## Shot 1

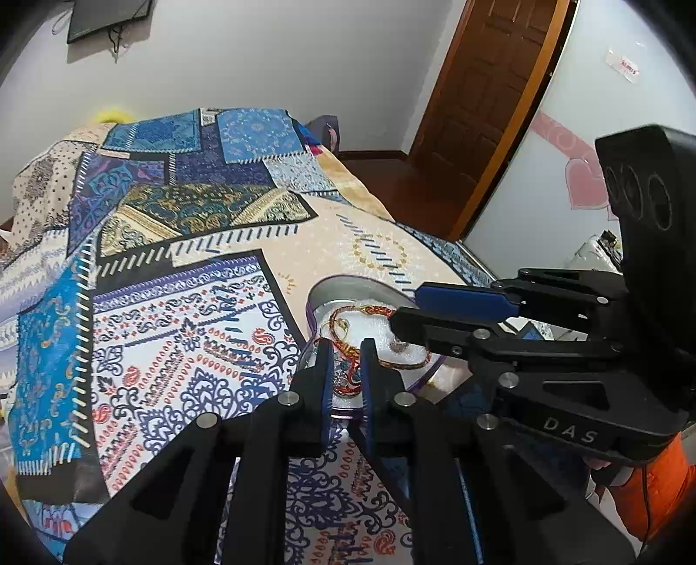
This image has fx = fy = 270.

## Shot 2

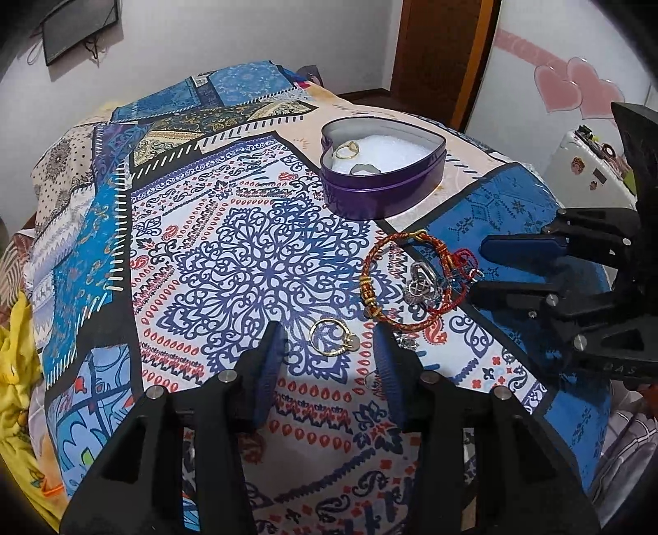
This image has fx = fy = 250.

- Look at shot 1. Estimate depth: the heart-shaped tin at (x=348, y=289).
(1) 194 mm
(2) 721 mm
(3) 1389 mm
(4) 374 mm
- 1
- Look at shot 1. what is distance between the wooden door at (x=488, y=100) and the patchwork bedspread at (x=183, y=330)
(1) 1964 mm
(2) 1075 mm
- 1
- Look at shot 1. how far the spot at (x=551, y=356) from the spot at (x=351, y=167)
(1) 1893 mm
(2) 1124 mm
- 1
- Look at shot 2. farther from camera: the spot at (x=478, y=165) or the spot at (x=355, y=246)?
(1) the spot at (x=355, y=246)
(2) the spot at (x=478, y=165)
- 2
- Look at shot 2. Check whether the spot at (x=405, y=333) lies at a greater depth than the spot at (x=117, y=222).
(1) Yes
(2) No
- 2
